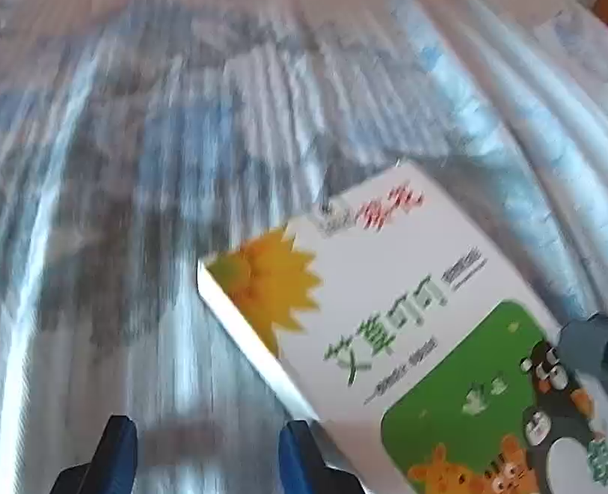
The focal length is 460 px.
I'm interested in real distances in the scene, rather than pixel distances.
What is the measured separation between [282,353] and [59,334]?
0.226 feet

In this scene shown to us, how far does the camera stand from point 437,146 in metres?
0.226

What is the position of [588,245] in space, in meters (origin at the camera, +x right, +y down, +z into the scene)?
(0.156, -0.007, 0.216)

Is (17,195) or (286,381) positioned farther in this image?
(17,195)

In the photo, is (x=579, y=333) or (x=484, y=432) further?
(x=579, y=333)

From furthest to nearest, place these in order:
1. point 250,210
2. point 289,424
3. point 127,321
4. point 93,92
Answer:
point 93,92 → point 250,210 → point 127,321 → point 289,424

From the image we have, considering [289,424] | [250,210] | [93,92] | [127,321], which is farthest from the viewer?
[93,92]

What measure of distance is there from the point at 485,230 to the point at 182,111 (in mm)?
145

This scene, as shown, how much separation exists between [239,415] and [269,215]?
0.076 m

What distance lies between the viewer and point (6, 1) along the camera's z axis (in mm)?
245

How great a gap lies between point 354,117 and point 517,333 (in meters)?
0.126

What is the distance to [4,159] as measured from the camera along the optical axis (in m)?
0.160

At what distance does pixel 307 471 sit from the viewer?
0.089 metres

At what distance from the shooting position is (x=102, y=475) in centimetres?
7.9

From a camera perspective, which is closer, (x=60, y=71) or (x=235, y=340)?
(x=235, y=340)

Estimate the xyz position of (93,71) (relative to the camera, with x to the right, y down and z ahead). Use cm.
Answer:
(-10.1, -9.3, 20.5)

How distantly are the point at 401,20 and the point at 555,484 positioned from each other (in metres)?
0.309

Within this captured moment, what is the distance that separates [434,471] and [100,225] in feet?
0.447

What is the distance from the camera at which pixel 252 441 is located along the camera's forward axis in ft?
0.402

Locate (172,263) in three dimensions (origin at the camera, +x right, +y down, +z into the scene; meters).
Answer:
(-0.044, 0.005, 0.150)

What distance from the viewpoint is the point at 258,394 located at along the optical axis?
0.430 ft

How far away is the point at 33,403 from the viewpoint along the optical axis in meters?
0.111

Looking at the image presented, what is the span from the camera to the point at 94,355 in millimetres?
125
